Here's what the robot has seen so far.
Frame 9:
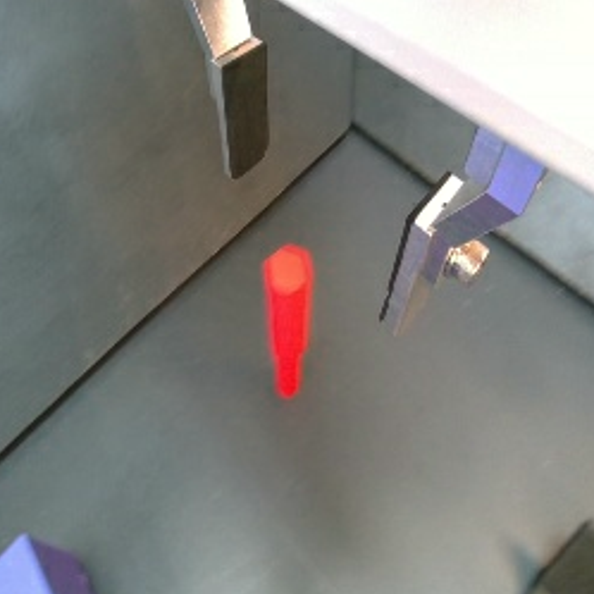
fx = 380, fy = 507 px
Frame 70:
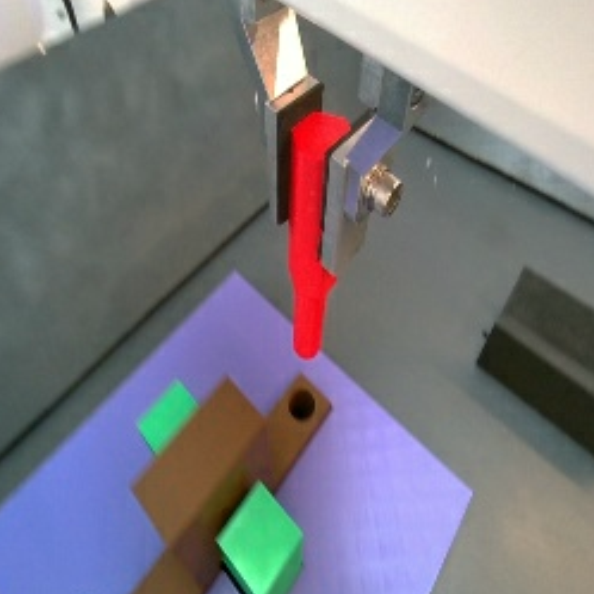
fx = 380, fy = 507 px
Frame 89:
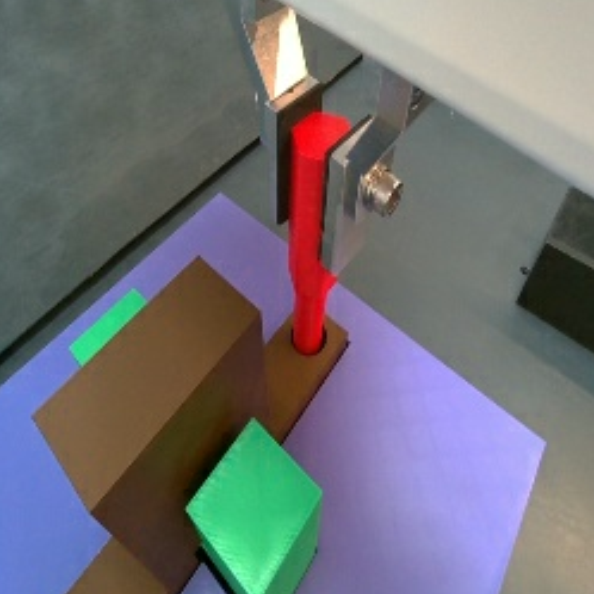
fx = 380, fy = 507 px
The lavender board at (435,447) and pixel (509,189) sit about 26.6 cm from each other.
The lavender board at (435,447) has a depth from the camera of 17.7 cm.
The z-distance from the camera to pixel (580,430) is 23.8 cm.
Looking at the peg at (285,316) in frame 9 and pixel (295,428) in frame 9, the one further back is pixel (295,428) in frame 9.
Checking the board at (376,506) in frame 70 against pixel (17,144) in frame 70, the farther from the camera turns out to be pixel (17,144) in frame 70.
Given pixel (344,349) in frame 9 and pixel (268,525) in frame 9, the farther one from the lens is pixel (344,349) in frame 9.
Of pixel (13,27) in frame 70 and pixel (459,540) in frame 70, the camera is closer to pixel (459,540) in frame 70.
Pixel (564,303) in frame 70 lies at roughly 35.1 cm from the camera.
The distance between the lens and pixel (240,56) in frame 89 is 38.8 cm.
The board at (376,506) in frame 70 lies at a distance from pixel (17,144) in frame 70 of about 36.8 cm.
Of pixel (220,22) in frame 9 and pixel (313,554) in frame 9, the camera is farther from pixel (313,554) in frame 9.
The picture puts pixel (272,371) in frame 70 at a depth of 29.1 cm.
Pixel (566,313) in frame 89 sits 26.7 cm from the camera.
